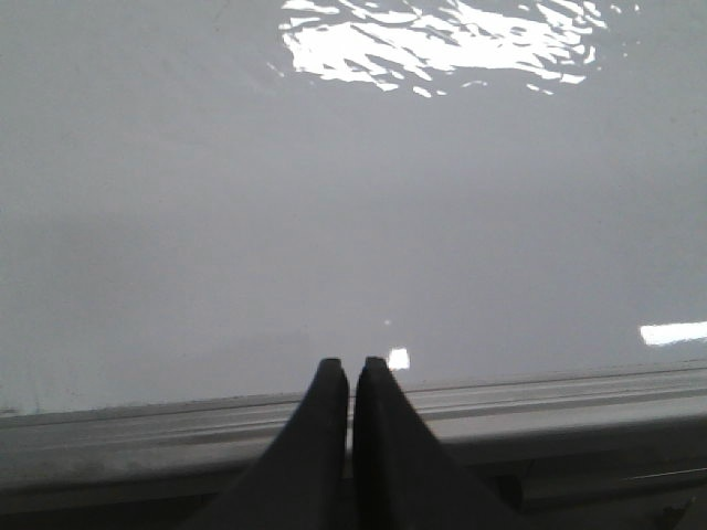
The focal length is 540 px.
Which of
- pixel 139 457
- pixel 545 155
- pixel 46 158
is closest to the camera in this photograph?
pixel 139 457

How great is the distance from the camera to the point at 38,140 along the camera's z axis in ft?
0.67

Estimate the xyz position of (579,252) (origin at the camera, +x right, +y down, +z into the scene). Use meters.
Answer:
(0.094, 0.004, 0.228)

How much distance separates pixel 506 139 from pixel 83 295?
0.18 m

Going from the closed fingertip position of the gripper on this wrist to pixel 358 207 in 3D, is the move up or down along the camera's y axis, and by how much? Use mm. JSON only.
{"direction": "up", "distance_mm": 47}

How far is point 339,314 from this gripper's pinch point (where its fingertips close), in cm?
8.4

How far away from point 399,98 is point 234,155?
0.242ft

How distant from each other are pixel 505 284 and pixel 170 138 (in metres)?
0.14

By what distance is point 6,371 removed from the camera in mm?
175

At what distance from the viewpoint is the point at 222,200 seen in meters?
0.21

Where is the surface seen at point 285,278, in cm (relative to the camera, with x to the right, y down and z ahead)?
(-2.5, 1.3, 20.2)

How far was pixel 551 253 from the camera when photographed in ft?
0.74

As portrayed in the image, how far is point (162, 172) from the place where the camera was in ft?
0.68

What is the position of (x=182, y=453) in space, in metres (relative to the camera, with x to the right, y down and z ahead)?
(-0.048, 0.059, 0.154)

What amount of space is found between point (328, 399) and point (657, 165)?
0.712ft

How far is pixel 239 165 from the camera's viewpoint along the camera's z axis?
0.21 meters

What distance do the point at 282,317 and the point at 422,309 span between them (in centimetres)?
5.3

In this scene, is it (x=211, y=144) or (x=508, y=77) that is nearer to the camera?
(x=211, y=144)

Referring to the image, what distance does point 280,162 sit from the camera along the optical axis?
214 mm

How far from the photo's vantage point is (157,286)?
0.19 meters

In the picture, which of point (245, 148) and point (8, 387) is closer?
point (8, 387)

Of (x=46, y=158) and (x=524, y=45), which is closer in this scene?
(x=46, y=158)

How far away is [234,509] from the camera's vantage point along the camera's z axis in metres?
0.06

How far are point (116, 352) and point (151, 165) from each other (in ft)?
0.23

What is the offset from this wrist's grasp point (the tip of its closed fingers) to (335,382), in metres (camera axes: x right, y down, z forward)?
(-0.003, -0.008, -0.017)

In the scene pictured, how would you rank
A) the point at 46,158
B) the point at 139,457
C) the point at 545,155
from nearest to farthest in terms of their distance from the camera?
the point at 139,457
the point at 46,158
the point at 545,155

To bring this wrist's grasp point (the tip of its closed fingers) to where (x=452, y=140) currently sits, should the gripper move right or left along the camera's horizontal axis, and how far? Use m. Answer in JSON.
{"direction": "right", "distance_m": 0.042}
